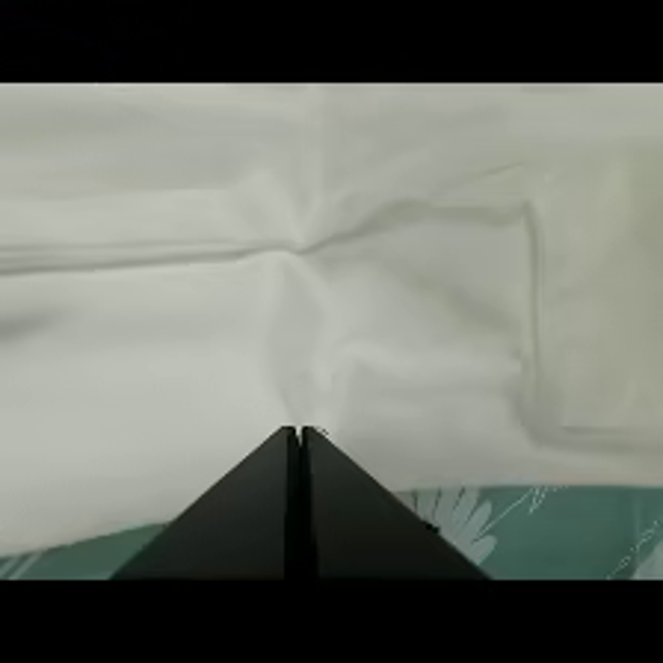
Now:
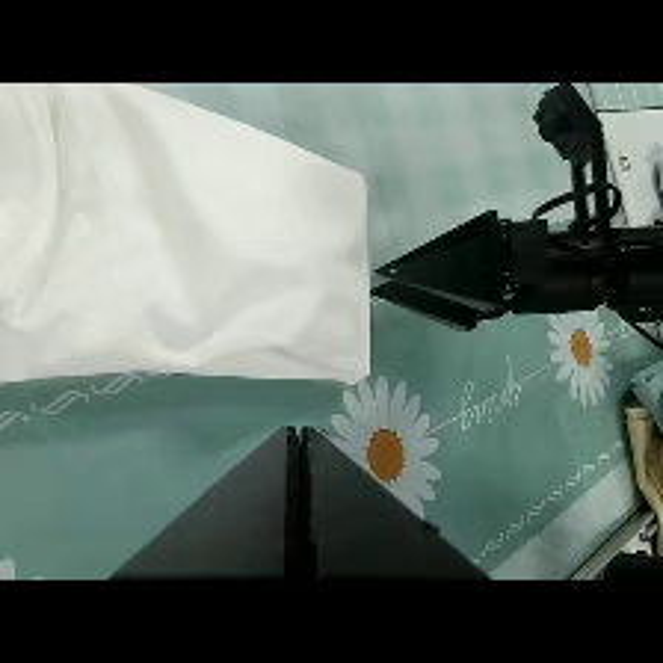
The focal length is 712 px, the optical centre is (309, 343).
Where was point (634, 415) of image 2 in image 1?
out of view
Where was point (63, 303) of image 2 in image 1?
out of view
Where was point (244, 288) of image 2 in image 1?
[191, 365]
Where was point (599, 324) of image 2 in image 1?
out of view
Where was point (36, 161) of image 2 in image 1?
out of view
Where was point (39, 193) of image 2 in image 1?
out of view
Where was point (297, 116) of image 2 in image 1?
out of view
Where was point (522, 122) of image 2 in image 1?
out of view
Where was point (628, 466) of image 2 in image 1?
out of view
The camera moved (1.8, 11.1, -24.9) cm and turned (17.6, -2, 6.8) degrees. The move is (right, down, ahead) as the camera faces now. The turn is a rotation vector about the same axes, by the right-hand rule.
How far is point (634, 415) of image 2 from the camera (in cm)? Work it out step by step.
Same point in image 1: out of view, so can't triangulate
Depth by eye ≈ 71.7 cm
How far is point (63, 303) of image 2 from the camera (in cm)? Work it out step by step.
Same point in image 1: out of view, so can't triangulate
Depth by eye ≈ 38.0 cm
